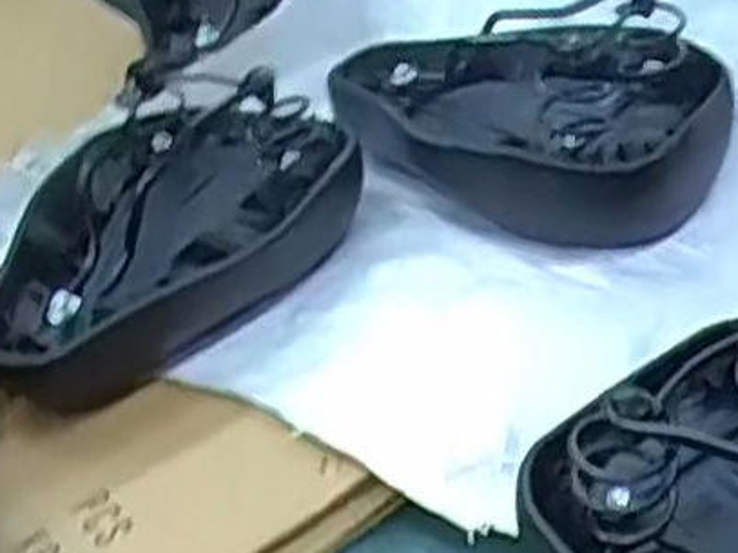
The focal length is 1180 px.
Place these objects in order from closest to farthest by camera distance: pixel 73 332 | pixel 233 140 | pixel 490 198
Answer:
pixel 73 332, pixel 490 198, pixel 233 140

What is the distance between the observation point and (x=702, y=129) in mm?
667

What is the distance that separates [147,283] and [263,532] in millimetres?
169

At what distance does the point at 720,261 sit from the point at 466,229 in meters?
0.16

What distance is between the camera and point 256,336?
2.255ft

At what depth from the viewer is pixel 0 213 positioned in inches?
31.38

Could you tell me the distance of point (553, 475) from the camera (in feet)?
1.67

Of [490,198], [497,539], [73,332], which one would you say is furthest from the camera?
[490,198]

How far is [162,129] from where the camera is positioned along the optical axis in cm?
78.1

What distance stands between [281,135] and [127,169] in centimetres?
10.9

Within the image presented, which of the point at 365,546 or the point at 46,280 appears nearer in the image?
the point at 365,546

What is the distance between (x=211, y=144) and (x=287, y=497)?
0.947 feet

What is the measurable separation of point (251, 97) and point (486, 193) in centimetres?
15.2

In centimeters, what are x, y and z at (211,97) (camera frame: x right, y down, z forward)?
(-10.0, -11.4, 75.7)

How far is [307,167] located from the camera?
72.3 cm

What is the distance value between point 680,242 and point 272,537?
30.3cm

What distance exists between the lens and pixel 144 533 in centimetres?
57.4

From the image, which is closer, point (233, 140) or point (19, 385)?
point (19, 385)

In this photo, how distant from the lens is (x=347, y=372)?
65.8cm

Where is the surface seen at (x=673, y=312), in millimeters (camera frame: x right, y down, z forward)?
(180, 21, 693)

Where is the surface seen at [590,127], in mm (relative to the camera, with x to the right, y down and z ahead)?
(130, -88, 692)

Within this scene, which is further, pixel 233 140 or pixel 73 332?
pixel 233 140

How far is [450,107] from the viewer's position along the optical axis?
30.98 inches
